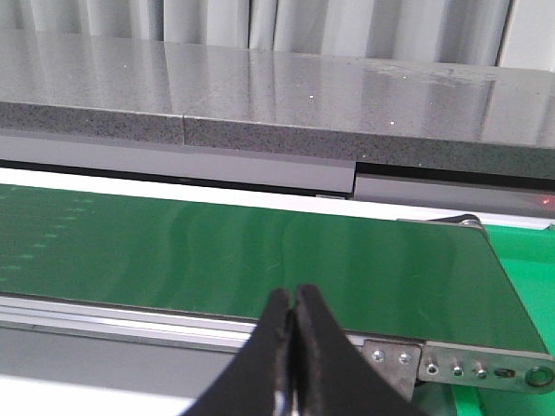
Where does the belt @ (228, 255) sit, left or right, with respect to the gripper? left
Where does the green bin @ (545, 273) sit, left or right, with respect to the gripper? right
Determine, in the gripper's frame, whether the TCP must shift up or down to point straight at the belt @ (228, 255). down
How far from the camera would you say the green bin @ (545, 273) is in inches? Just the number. 18.5
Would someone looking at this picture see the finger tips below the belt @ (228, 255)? yes
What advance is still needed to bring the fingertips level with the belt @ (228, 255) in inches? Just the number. 8.2
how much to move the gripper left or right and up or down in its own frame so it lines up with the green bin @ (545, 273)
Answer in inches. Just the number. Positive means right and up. [10.0, -6.5]
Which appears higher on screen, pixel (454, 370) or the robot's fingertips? the robot's fingertips
